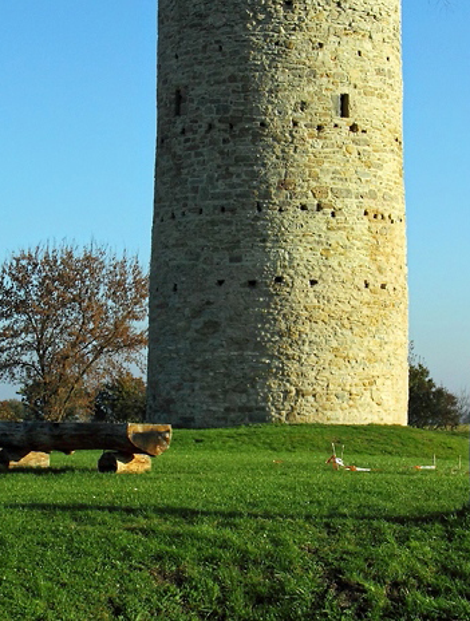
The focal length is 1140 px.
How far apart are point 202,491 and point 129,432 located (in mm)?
2525

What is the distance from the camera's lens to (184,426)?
27.1 metres

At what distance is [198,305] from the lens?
2686 cm

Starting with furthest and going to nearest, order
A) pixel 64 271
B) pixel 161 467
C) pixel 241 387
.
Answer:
pixel 64 271
pixel 241 387
pixel 161 467

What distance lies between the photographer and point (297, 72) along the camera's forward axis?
27.0m

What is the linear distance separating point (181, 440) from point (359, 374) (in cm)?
516

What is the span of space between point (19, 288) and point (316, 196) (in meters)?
22.1

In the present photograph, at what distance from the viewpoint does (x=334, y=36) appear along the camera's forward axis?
89.8 ft

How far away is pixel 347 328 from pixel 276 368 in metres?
1.99

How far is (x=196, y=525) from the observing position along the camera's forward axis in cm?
1174

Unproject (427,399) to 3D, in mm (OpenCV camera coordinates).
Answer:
(7954, 3669, 46717)

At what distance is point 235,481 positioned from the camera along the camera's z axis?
15.2 metres

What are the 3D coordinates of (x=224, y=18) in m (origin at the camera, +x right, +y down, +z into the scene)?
(-0.24, -6.89, 27.30)

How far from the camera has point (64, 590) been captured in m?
10.1

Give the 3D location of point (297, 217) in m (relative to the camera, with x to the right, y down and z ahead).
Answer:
(1.46, -2.15, 26.44)

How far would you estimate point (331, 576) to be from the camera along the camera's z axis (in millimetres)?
10556

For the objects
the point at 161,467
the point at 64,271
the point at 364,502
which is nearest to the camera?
the point at 364,502

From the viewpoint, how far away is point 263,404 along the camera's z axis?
26.3 m

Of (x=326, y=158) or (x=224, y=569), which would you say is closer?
(x=224, y=569)

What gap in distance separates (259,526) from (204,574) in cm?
132

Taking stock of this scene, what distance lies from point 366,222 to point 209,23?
6.01m

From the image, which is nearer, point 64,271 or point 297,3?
point 297,3

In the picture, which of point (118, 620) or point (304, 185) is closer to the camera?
point (118, 620)
